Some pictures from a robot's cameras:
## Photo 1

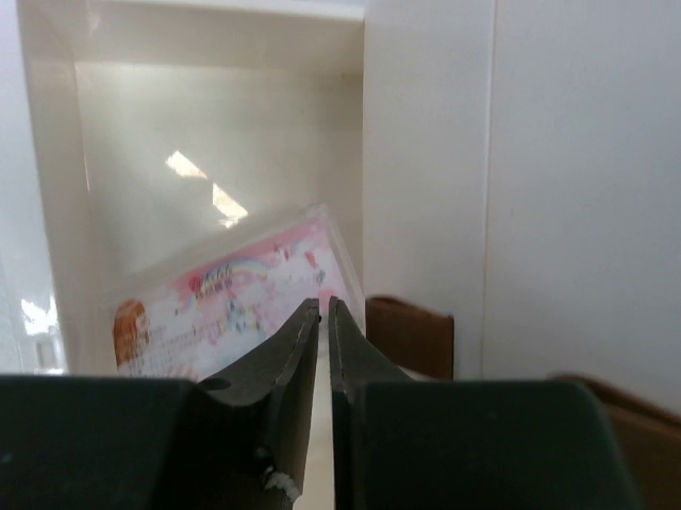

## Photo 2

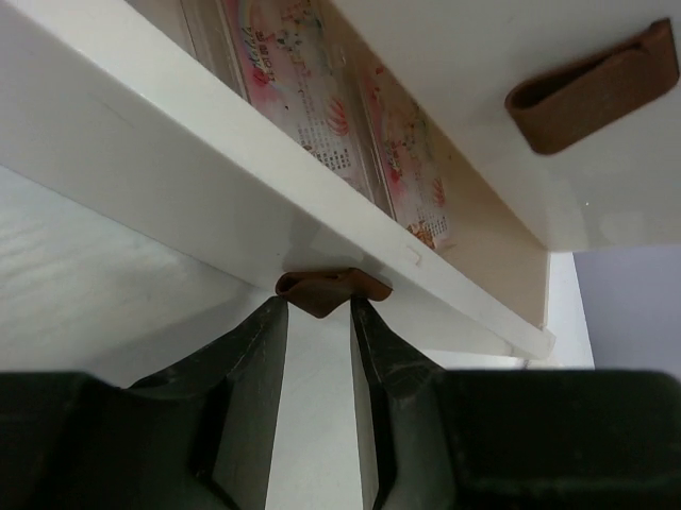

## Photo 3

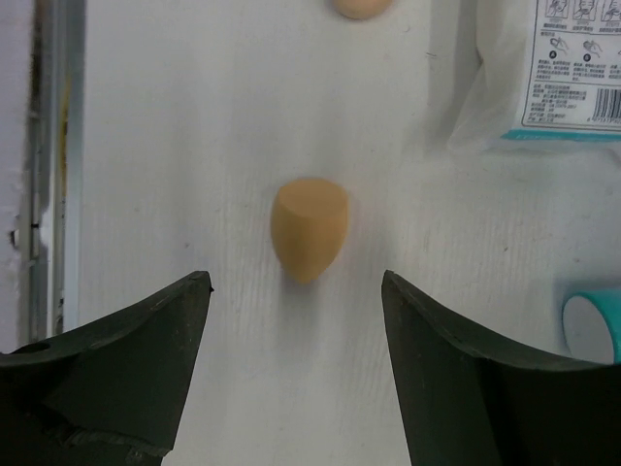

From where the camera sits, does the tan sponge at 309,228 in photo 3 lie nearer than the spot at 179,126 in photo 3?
Yes
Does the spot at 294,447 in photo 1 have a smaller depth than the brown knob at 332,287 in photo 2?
Yes
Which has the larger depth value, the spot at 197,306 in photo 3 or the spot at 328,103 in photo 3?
The spot at 328,103 in photo 3
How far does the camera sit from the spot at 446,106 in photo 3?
207mm
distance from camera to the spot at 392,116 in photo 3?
211mm
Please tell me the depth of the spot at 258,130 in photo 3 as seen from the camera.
218mm
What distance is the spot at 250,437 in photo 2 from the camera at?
87mm
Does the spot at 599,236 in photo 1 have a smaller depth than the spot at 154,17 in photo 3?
Yes
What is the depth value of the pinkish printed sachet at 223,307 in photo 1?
182mm
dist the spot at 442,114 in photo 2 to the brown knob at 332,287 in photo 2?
64mm
